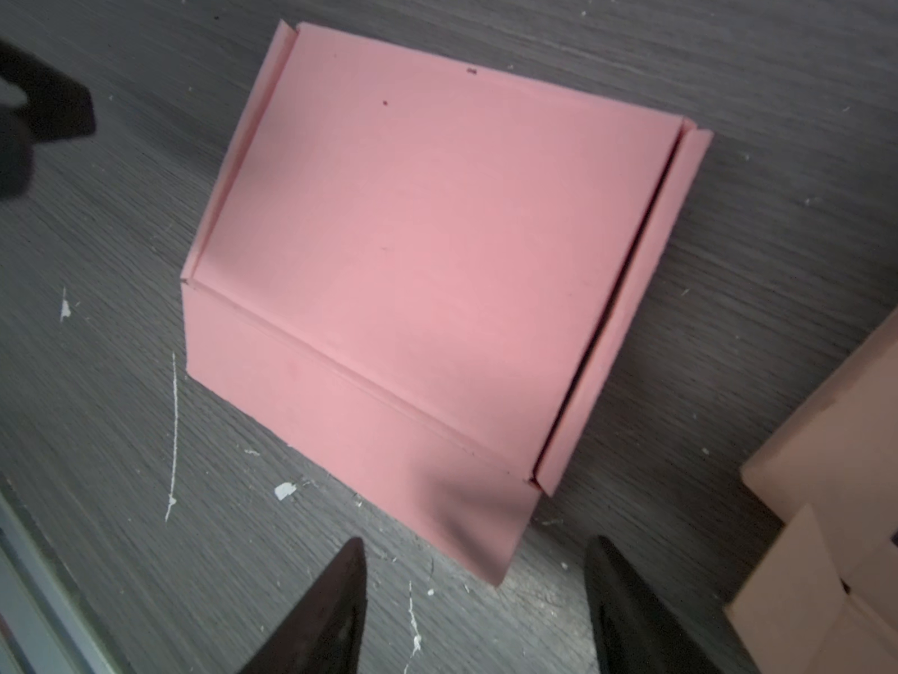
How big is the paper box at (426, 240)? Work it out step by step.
Actual span ~ 13.4 cm
Edges: (328, 470), (499, 71)
Span in pixels = sqrt((499 - 328)**2 + (470 - 71)**2) = 434 px
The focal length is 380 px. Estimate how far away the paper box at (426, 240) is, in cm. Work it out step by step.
Depth = focal length * actual span / span in pixels = 380 * 13.4 / 434 = 11.7 cm
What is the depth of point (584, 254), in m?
0.104
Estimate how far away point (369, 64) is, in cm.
13.2
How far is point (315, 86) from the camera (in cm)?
13.7
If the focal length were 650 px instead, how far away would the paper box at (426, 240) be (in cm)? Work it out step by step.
Depth = focal length * actual span / span in pixels = 650 * 13.4 / 434 = 20.1 cm
